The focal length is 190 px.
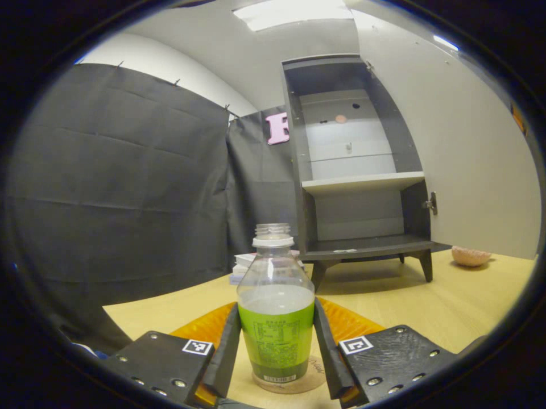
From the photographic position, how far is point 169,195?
2.929ft

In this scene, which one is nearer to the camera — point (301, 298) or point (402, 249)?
point (301, 298)

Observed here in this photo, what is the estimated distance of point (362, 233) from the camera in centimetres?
66.2

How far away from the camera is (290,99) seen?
533 millimetres

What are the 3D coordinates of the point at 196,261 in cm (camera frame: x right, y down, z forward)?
(-44.2, 37.1, 94.1)

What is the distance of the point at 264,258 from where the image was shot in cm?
12.5

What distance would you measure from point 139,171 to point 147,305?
743 millimetres

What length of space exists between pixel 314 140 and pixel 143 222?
0.935 m

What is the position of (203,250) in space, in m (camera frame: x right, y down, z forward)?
(-0.412, 0.314, 0.999)

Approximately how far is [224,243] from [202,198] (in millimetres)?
362

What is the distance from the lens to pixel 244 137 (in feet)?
4.464

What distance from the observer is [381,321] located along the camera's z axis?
0.247 meters

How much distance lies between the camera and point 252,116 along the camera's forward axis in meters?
1.433

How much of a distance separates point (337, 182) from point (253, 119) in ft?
4.206

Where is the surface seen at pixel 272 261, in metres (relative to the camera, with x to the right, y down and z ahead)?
(0.000, 0.045, 0.122)

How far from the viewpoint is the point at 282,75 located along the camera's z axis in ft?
1.739

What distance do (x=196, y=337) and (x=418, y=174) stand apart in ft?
1.828

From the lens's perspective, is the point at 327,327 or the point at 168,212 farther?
the point at 168,212

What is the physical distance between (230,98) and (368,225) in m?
2.516

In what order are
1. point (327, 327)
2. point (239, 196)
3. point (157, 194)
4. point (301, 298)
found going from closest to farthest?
1. point (327, 327)
2. point (301, 298)
3. point (157, 194)
4. point (239, 196)

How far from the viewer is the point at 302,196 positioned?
1.559ft

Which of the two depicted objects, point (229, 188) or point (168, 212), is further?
point (229, 188)

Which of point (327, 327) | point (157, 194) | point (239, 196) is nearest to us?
point (327, 327)
